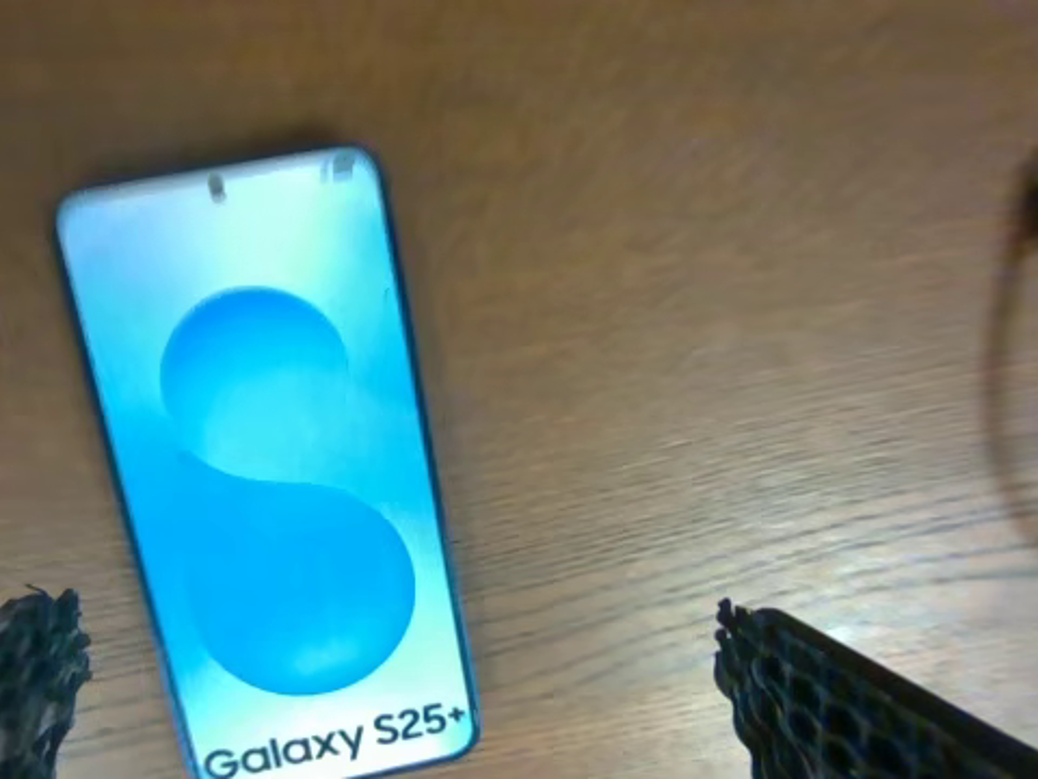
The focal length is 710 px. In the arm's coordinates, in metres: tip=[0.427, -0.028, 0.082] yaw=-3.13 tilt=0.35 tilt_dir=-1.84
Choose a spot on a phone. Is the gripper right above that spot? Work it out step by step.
Phone: pixel (234, 273)
Where the gripper would land: (378, 489)
Offset right in the image ≈ -0.034 m
Offset up in the image ≈ 0.052 m
Image right, in the arm's axes = (cos(yaw), sin(yaw)) = (cos(-3.13), sin(-3.13)) = (-1.000, -0.012)
Image up, in the arm's axes = (-sin(yaw), cos(yaw)) = (0.012, -1.000)
Move = offset right × image right + offset up × image up = -0.034 × (-1.000, -0.012) + 0.052 × (0.012, -1.000) = (0.035, -0.052) m
Target = tip + move = (0.427, -0.028) + (0.035, -0.052) = (0.462, -0.080) m
Distance to move = √(0.035² + (-0.052)²) = 0.063 m
Lined up (within 0.02 m)? 0.063 ≥ 0.02, so no
